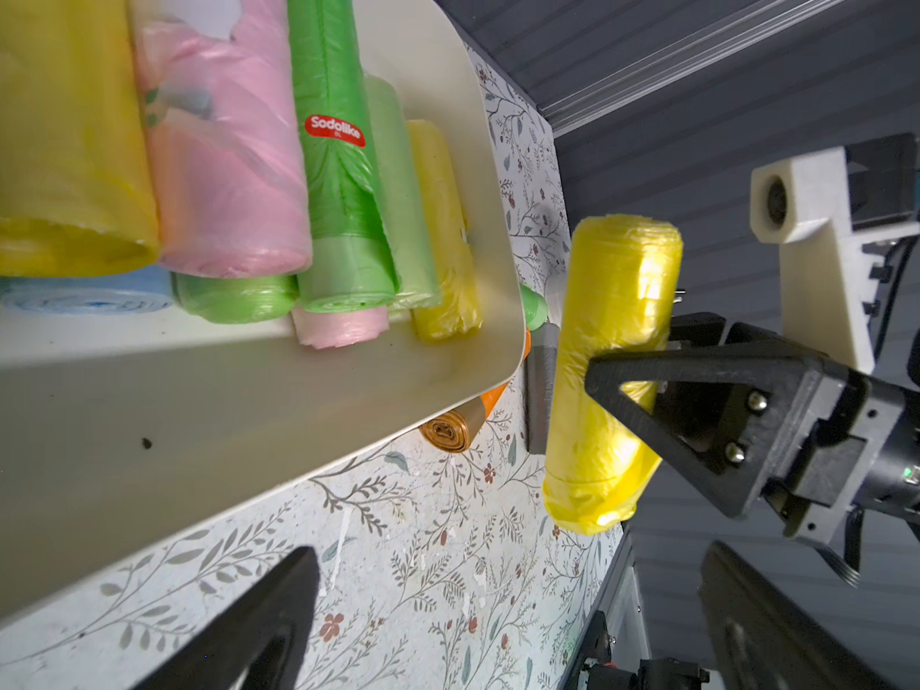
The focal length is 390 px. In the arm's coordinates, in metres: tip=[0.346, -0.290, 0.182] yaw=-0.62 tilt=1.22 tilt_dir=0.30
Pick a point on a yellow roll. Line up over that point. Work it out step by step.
Yellow roll: pixel (617, 299)
Where the gripper would land: (193, 540)
Error right in the image ≈ 0.045 m
Error up in the image ≈ 0.082 m
Image right, in the arm's axes = (cos(yaw), sin(yaw)) = (cos(-0.62), sin(-0.62)) = (0.814, -0.581)
Image up, in the arm's axes = (-sin(yaw), cos(yaw)) = (0.581, 0.814)
Move = error right × image right + error up × image up = 0.045 × (0.814, -0.581) + 0.082 × (0.581, 0.814) = (0.084, 0.041) m
New position = tip + move = (0.346, -0.290) + (0.084, 0.041) = (0.430, -0.249) m
Distance to move = √(0.084² + 0.041²) = 0.093 m
Lined up already (within 0.02 m)? 0.093 ≥ 0.02, so no
